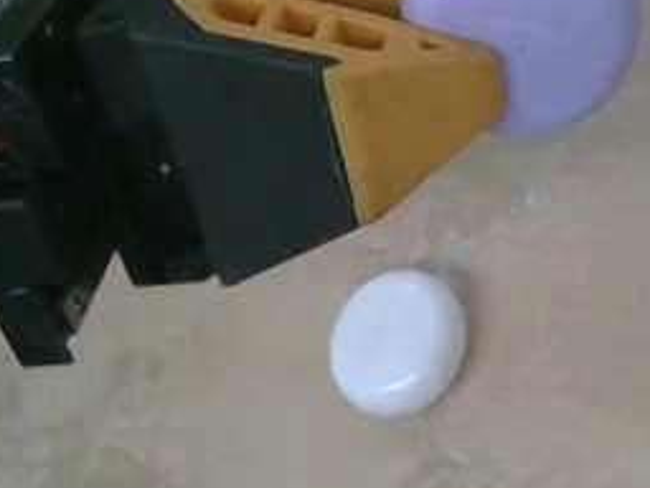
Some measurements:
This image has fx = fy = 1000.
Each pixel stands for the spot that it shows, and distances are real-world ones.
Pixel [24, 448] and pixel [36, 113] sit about thirty-one centimetres from each other.
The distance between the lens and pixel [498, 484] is thirty centimetres.
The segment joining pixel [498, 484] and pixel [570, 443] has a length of three centimetres.
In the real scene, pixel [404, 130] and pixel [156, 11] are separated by five centimetres, point to point.
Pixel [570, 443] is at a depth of twenty-nine centimetres.
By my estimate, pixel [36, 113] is eighteen centimetres from the camera.
